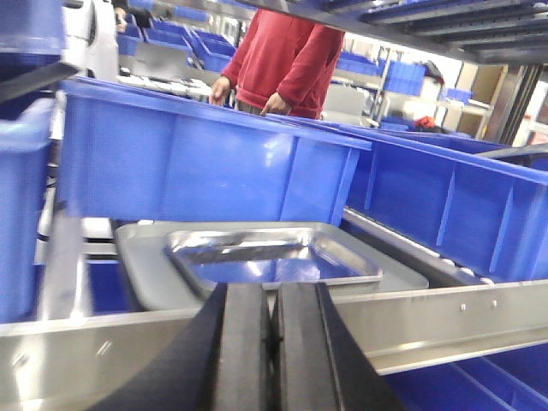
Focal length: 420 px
### Order the point at (403,276) and the grey tray near (141,266) by distance to the camera: which is closest?
The grey tray near (141,266)

### How far into the scene is the point at (44,44), counting from the camera?
~66.2 cm

### Estimate how far from the lens the point at (86,92) is.
~51.3 cm

### Would the point at (419,40) be more than 210 cm from the camera in this shot? Yes or no?
No

### From this vantage point, how far off is the point at (388,32)?
~120.6 cm

### What is the direct line distance between the grey tray near (141,266) and the point at (24,171)?
~18.0 cm

